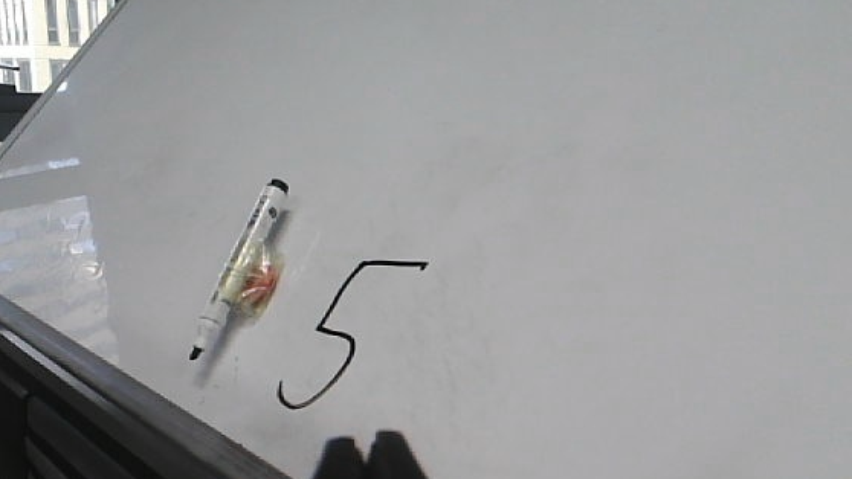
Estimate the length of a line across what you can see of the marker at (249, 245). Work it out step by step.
True size ~ 13.1 cm
Opposite edges: (193, 359), (282, 180)
Size in the image = sqrt((282 - 193)**2 + (359 - 180)**2) = 200 px
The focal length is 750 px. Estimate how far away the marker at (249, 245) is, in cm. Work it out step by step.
Distance from the camera = focal length * true size / size in the image = 750 * 13.1 / 200 = 49.1 cm
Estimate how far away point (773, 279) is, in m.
0.306
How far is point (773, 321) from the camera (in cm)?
29.7
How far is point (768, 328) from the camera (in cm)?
29.7
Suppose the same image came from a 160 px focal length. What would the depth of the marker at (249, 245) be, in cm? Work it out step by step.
Distance from the camera = focal length * true size / size in the image = 160 * 13.1 / 200 = 10.5 cm
